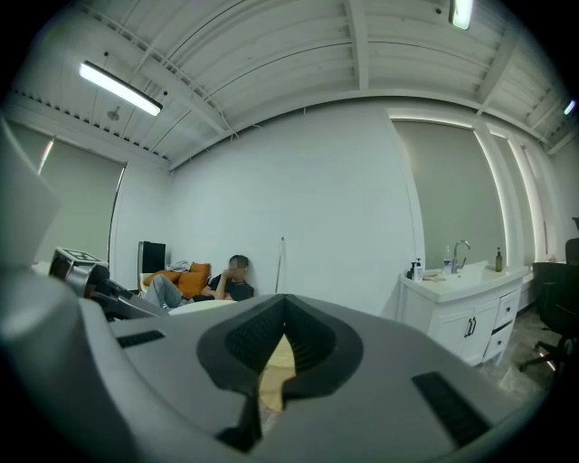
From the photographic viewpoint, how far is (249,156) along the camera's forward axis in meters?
1.539

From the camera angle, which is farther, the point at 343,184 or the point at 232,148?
the point at 232,148

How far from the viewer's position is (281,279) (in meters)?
1.187

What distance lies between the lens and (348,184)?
108.4 centimetres

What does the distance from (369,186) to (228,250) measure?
1.541 meters

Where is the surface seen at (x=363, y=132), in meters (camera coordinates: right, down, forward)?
(0.722, -0.955, 1.081)

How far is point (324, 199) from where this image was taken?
1.147 meters

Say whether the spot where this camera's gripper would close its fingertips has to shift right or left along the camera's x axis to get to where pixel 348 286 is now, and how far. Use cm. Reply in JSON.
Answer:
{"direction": "right", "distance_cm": 47.1}

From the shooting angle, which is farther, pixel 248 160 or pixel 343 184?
pixel 248 160

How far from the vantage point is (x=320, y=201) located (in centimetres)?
115.7

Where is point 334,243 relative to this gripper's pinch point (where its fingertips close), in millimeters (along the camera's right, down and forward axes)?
(367, 60, 963)

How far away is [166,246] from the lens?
82.24 inches

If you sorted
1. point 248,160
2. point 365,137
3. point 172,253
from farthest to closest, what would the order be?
point 172,253 → point 248,160 → point 365,137

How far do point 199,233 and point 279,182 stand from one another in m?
1.311

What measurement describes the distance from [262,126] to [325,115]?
2.694ft

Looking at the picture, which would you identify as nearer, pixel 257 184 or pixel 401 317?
pixel 401 317

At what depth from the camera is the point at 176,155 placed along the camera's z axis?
2118 mm

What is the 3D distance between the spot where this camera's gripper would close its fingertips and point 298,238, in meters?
1.084

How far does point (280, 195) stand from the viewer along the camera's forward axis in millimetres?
1307

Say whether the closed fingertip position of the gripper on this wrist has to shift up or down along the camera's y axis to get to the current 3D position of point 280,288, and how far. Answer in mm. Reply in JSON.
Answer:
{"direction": "down", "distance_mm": 474}

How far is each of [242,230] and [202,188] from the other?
1097mm

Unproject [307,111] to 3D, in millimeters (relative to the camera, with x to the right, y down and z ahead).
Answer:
(212, -1424, 1341)

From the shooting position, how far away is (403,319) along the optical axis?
2.305ft

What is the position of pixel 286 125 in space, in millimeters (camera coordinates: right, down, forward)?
(-39, -1260, 1415)

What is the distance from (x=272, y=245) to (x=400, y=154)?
1455 mm

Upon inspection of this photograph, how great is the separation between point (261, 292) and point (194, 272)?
889 mm

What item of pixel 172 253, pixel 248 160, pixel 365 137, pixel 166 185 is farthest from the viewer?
pixel 166 185
